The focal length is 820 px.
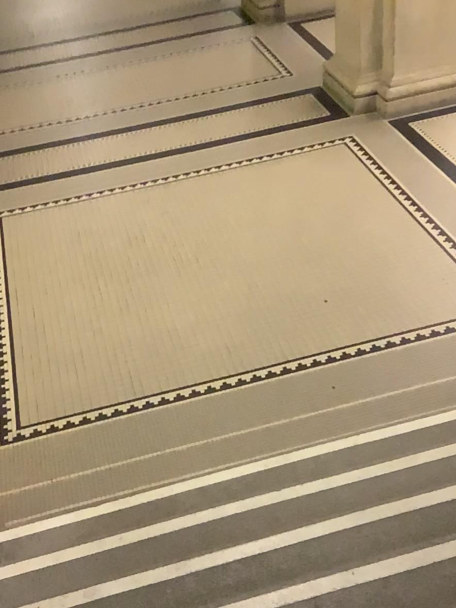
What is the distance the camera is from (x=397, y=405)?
3799 millimetres

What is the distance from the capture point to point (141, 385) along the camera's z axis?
414 centimetres

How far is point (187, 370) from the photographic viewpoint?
13.8 feet

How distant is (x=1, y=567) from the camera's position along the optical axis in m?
2.93

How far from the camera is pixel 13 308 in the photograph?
4.80 meters

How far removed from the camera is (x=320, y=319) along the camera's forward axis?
14.5 feet

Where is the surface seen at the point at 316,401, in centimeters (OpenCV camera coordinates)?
(42, 47, 393)

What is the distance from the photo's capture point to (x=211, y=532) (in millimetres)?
2902

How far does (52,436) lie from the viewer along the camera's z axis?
3914 mm

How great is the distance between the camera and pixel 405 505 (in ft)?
9.16

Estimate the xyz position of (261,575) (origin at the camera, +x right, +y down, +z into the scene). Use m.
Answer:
(0.11, 0.85, 2.55)

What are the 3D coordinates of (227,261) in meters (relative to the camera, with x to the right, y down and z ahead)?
(-0.01, -0.26, 4.99)
